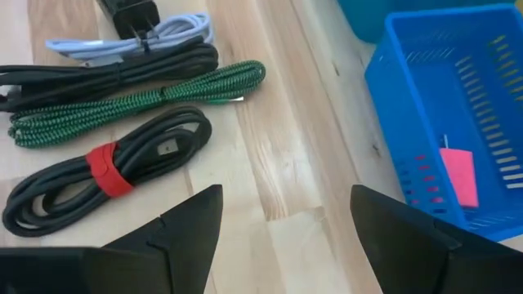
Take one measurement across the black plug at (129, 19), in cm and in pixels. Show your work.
Physical size: about 3.1 cm
Edges: (112, 19), (159, 19)
Apparent size = 159 - 112 = 47 px
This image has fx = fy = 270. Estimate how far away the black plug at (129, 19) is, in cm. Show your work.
Depth = focal length * physical size / apparent size = 270 * 3.1 / 47 = 17.8 cm
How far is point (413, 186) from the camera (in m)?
0.188
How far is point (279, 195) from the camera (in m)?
0.193
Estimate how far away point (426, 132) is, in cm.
16.3
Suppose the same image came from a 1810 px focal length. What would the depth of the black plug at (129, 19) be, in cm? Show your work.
Depth = focal length * physical size / apparent size = 1810 * 3.1 / 47 = 119.4 cm
